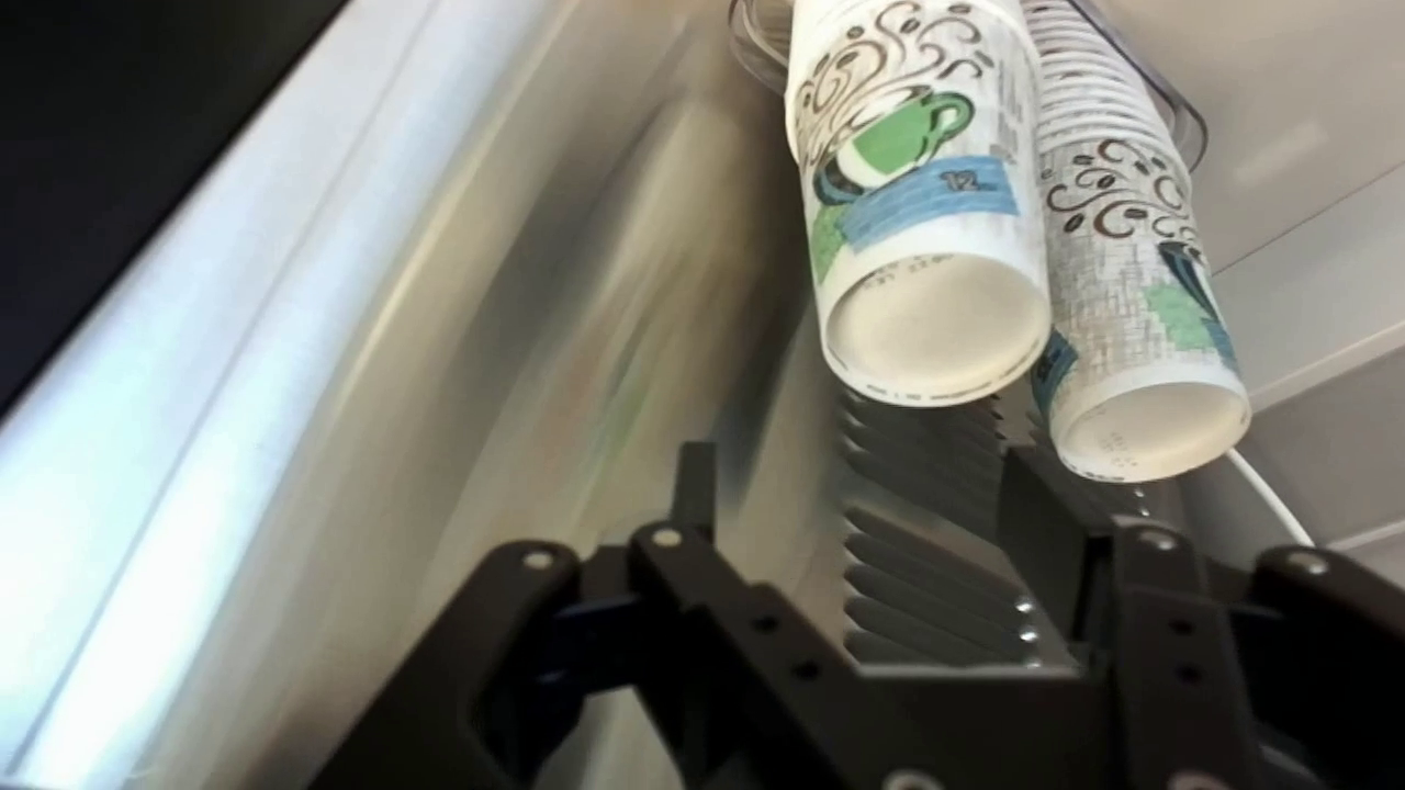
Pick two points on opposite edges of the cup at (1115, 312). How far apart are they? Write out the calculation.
True size ≈ 13.0 cm
Edges: (1065, 145), (1164, 476)
Size in the image = √((1164 − 1065)² + (476 − 145)²) = 345 px
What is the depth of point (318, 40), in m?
0.24
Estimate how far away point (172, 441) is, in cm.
17.6
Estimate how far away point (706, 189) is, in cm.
35.1
